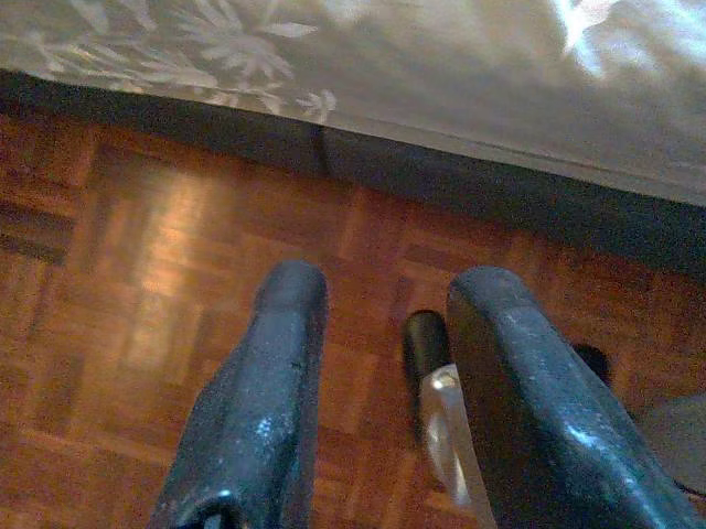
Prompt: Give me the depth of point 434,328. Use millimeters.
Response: 633 millimeters

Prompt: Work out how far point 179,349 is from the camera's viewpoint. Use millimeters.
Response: 679 millimeters

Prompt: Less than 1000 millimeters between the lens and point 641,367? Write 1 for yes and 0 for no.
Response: 1

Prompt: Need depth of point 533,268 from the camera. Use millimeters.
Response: 664 millimeters

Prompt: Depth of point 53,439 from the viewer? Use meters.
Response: 0.68 meters

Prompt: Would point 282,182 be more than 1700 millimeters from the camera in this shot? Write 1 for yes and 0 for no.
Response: 0

